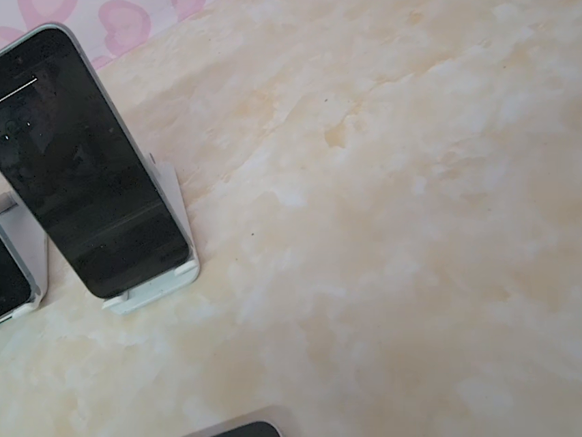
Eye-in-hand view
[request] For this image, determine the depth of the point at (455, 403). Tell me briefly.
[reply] It's about 22.1 centimeters away.
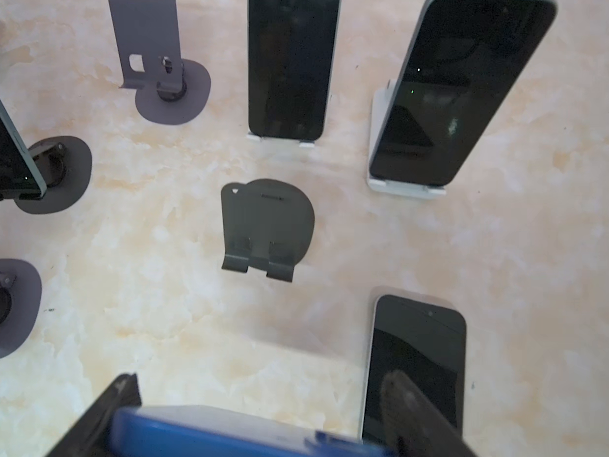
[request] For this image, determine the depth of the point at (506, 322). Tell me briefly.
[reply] It's about 30.2 centimeters away.
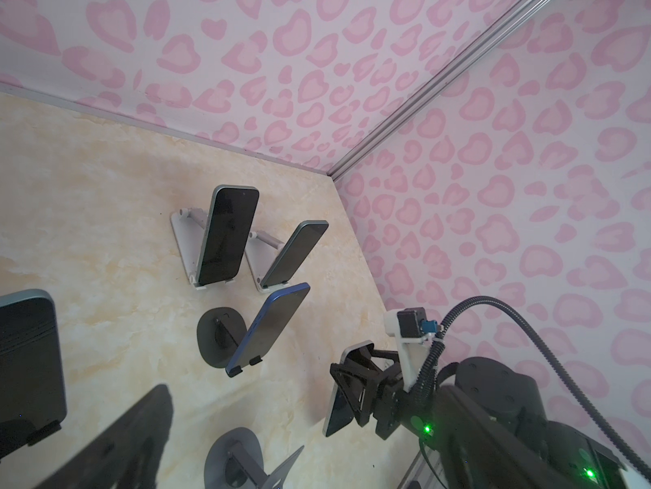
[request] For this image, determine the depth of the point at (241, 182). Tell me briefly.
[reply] It's about 56.9 centimeters away.
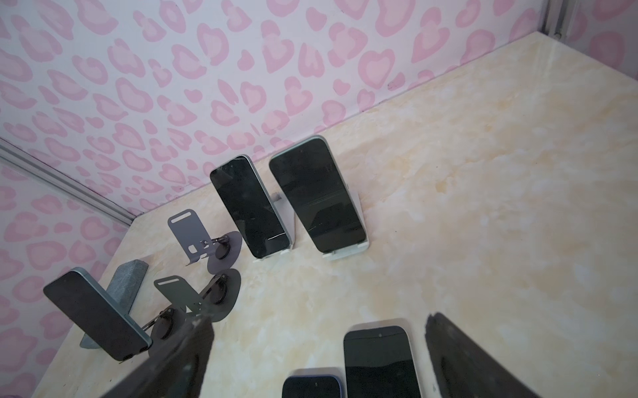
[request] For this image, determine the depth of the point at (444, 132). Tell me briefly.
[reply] It's about 35.6 centimeters away.
